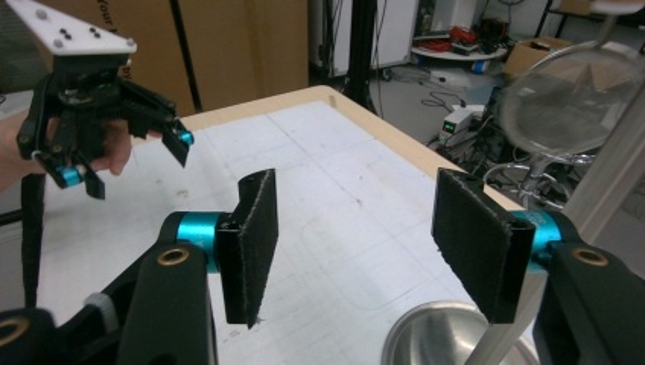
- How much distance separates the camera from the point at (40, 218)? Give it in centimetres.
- 44 centimetres
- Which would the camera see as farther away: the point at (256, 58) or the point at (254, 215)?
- The point at (256, 58)
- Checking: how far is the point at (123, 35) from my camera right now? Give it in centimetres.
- 166 centimetres
